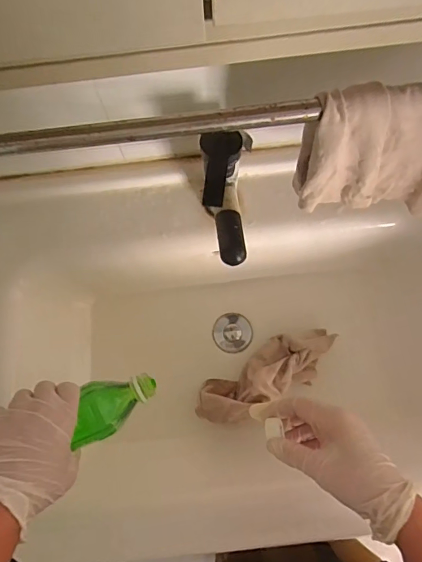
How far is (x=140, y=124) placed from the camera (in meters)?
0.36

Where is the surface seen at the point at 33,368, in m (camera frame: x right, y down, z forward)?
(-0.240, 0.118, 0.594)

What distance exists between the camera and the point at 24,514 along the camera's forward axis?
0.35 m

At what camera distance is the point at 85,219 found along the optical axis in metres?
0.62

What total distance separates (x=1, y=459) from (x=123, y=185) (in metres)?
0.38

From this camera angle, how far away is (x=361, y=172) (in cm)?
42.6

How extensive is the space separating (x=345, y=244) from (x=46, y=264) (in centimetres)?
42.7

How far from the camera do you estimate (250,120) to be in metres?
0.36

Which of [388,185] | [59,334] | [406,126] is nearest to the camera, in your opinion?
[406,126]

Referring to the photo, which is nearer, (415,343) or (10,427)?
(10,427)

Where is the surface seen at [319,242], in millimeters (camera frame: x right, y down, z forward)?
(155, -55, 629)

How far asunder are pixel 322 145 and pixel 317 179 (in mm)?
48

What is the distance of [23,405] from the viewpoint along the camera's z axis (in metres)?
0.42

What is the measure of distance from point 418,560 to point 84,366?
469 mm

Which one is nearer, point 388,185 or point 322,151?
point 322,151

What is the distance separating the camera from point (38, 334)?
60.3 centimetres

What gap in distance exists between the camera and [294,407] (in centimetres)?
41.8

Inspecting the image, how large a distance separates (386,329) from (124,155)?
45.9 centimetres

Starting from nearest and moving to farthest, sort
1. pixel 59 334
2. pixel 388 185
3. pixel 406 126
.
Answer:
pixel 406 126 → pixel 388 185 → pixel 59 334

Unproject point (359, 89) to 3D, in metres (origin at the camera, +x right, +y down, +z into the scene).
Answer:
(0.120, -0.155, 0.357)

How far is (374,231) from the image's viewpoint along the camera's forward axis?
24.87 inches

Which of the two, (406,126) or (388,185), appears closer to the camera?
(406,126)

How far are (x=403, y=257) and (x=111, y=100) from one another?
45.3 centimetres
